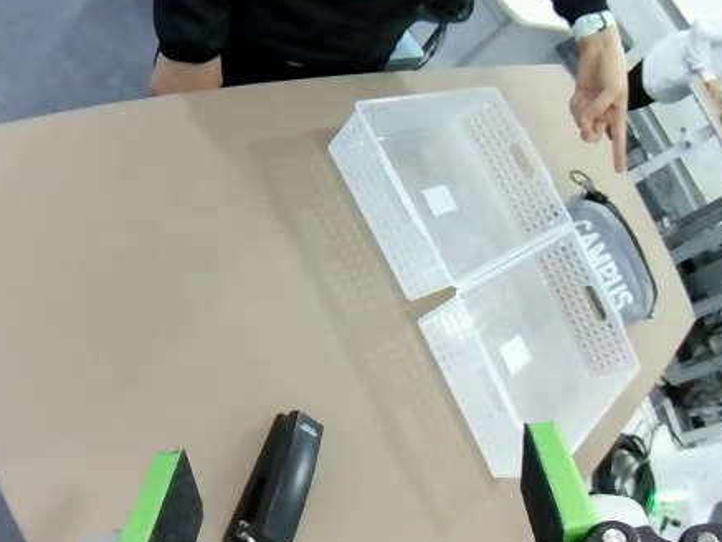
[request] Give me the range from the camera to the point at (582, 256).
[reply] Around 764 mm.
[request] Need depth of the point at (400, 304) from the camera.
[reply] Around 626 mm.
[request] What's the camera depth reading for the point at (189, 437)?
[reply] Around 440 mm.
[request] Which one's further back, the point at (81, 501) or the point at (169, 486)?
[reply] The point at (81, 501).
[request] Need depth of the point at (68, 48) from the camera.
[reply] Around 1503 mm.
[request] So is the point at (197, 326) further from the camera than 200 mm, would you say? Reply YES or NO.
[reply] YES.
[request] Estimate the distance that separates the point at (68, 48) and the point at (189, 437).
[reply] Around 1491 mm.
